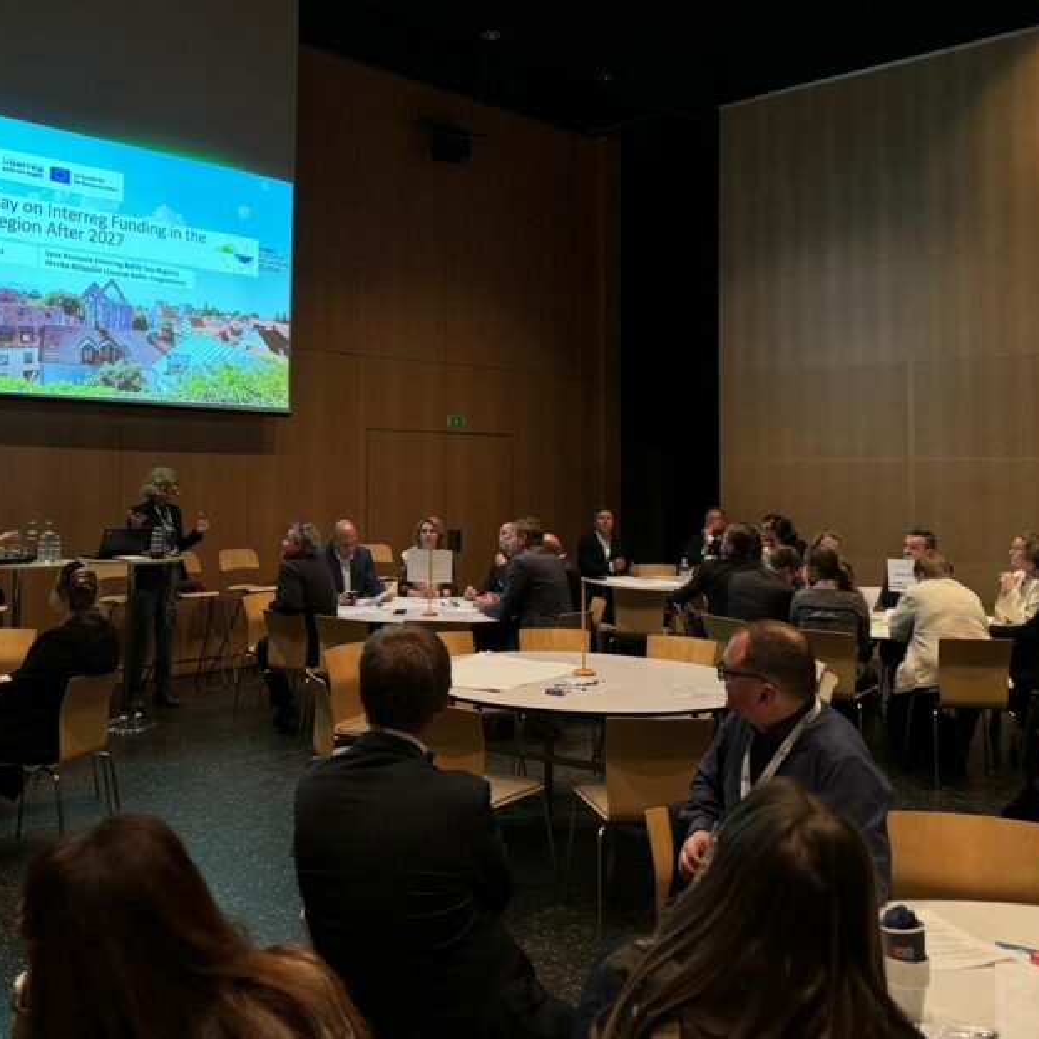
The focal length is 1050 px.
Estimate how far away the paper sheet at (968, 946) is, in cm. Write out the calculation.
Edge pixels: (915, 910), (1009, 959)
True size ≈ 21.4 cm
Apparent size = √((1009 - 915)² + (959 - 910)²) = 106 px
Depth = focal length · true size / apparent size = 1050 · 21.4 / 106 = 212.0 cm
